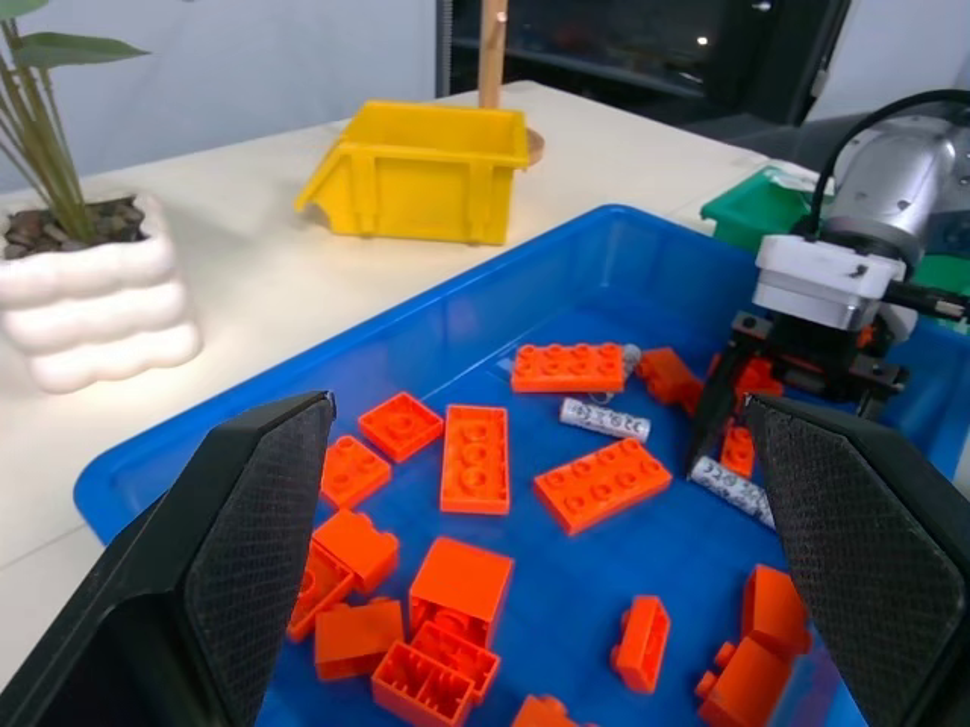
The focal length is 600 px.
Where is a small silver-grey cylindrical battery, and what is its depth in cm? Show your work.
Pixel: (600, 420)
Endpoints: (560, 409), (648, 431)
Span in pixels = sqrt((648 - 560)^2 + (431 - 409)^2) = 91 px
Physical span: about 4.5 cm
Distance from the camera = focal length * physical span / span in pixels = 600 * 4.5 / 91 = 29.7 cm
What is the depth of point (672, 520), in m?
0.269
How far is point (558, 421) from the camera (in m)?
0.316
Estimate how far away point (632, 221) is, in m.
0.400
